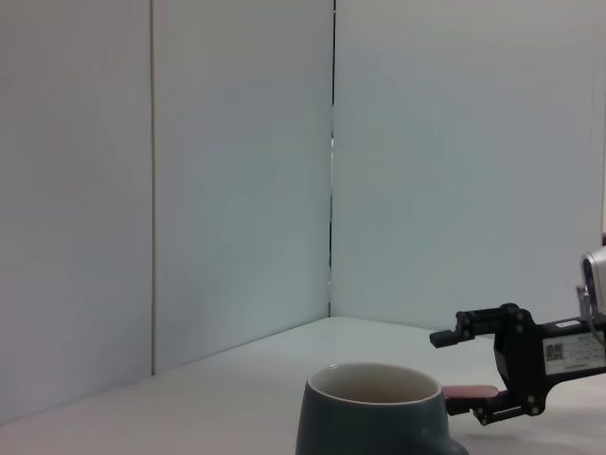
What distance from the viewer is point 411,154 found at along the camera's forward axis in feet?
2.969

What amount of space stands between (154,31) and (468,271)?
1.795 feet

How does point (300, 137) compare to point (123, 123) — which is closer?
point (123, 123)

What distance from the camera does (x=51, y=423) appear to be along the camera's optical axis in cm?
51.0

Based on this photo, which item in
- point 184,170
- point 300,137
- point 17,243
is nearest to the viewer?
point 17,243

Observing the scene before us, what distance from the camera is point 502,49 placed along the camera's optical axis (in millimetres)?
822

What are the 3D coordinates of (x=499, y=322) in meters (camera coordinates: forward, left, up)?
(0.463, -0.161, -0.074)

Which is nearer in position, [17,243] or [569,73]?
[17,243]

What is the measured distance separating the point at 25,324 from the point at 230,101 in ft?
1.219

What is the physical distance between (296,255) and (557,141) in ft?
1.317

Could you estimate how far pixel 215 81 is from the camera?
717 millimetres

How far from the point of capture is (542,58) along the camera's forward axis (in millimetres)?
794

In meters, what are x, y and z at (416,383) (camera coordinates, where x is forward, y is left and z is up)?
(0.356, -0.073, -0.094)

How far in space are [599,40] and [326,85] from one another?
0.400 meters

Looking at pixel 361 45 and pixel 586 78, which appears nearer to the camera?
pixel 586 78

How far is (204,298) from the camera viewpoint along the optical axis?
71.5 centimetres

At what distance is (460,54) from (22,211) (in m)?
0.640

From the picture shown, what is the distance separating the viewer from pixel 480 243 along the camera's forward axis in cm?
85.3

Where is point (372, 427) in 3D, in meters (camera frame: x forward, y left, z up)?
(0.302, -0.040, -0.103)

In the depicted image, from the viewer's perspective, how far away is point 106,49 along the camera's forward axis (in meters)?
0.578

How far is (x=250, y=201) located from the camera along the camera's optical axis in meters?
0.786

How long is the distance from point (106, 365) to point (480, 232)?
548 mm

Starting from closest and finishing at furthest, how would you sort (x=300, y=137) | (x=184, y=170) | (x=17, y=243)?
(x=17, y=243)
(x=184, y=170)
(x=300, y=137)
